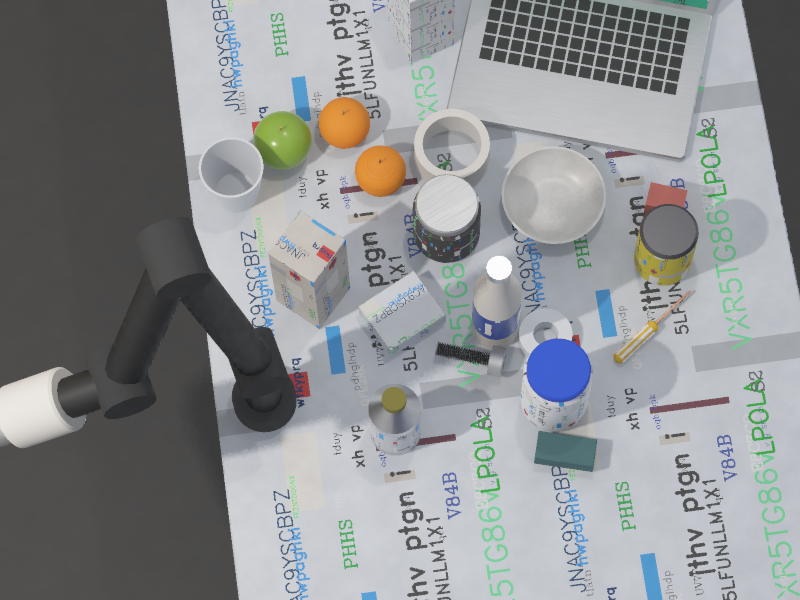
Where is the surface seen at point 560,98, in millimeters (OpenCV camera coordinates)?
(211, -264, 3541)

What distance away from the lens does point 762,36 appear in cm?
435.6

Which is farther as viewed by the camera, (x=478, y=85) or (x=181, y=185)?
(x=181, y=185)

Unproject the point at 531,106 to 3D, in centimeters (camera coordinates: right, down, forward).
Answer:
(17.2, -25.4, 353.8)

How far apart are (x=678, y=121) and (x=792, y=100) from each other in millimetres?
839

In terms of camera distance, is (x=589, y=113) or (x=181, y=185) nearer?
(x=589, y=113)

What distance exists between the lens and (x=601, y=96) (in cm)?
354.1

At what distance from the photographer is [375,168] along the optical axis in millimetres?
3461

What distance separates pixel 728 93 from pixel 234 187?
2.169 feet

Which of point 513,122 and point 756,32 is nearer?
point 513,122

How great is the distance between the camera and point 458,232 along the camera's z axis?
133.30 inches

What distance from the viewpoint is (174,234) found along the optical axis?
2816 mm

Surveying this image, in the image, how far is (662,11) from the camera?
3579 millimetres

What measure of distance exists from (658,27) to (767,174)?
0.246 metres

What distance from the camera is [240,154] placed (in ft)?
11.410

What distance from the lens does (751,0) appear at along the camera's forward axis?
4.376 metres

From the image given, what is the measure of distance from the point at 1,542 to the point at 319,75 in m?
0.991

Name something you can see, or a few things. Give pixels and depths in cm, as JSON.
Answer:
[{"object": "block", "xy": [565, 451], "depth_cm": 337.3}]
